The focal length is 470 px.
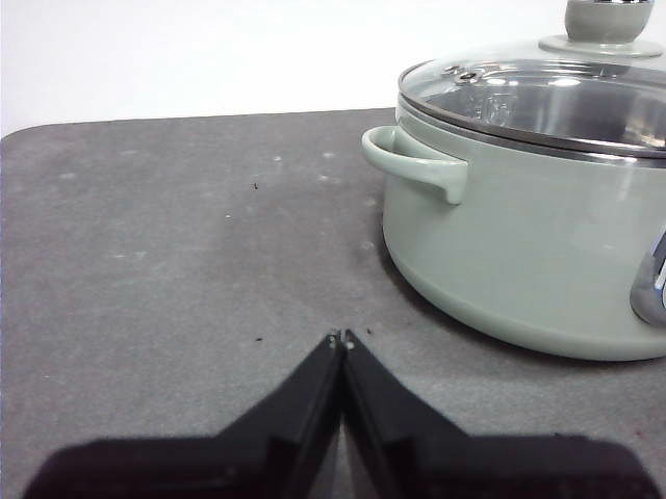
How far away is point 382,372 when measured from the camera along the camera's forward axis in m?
0.103

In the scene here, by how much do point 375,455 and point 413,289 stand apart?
278mm

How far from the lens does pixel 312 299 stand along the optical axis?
0.344 metres

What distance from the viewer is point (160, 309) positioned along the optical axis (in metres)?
0.337

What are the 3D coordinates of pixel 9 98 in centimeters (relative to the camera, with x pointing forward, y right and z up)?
(69.9, -48.9, 22.5)

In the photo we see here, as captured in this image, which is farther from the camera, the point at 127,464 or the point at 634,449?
the point at 634,449

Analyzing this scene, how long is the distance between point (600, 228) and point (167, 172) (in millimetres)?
469

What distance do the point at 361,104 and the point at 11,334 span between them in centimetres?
61.7

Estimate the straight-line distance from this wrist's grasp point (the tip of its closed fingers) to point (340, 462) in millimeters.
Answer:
130

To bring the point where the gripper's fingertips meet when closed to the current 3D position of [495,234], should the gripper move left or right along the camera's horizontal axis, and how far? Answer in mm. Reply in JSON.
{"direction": "right", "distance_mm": 83}

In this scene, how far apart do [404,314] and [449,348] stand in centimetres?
4.2

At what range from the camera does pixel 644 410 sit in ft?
0.854

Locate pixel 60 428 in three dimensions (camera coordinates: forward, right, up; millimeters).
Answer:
(253, -149, -95)

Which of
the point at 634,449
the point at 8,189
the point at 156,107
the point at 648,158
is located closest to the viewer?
the point at 648,158

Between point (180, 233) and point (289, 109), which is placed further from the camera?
point (289, 109)

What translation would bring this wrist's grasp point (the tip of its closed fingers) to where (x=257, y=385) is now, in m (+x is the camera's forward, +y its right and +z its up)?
(0.144, -0.049, -0.052)

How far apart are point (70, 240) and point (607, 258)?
413 millimetres

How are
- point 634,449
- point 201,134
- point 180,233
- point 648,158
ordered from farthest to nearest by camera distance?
point 201,134, point 180,233, point 634,449, point 648,158

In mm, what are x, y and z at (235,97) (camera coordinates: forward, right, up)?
(750, -166, 243)

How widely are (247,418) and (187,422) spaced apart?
0.194 metres

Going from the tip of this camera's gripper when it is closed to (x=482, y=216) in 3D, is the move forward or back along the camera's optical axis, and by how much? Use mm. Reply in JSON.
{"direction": "forward", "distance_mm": 121}

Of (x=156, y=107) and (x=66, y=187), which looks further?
(x=156, y=107)

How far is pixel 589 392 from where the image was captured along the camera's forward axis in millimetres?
270

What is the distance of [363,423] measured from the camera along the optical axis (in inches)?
3.50

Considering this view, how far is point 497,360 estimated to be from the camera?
0.292m

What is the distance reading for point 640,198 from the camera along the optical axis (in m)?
0.214

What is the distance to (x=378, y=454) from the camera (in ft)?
0.253
